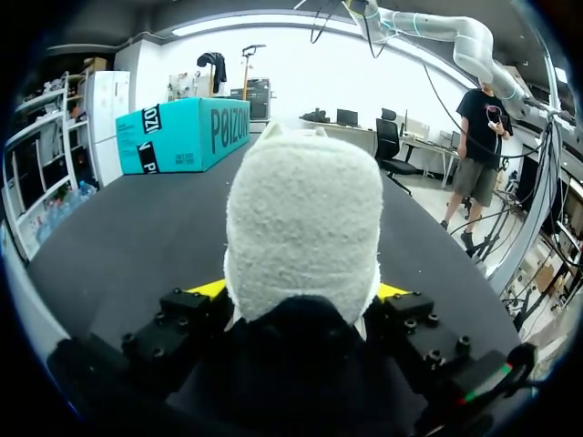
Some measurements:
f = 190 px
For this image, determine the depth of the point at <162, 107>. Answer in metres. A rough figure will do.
The estimated depth of the point at <162, 107> from the camera is 0.28 m.

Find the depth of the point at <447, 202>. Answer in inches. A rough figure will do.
From where the picture was taken, the point at <447, 202> is about 90 in away.

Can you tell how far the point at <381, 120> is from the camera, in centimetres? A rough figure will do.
The range from the camera to the point at <381, 120> is 212 cm.

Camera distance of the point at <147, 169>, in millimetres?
Seen from the camera, the point at <147, 169> lies at a depth of 346 mm.

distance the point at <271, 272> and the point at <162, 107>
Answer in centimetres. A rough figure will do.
Straight-line distance, the point at <271, 272> to the point at <162, 107>: 42 cm.

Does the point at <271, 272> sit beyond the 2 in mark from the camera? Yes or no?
yes

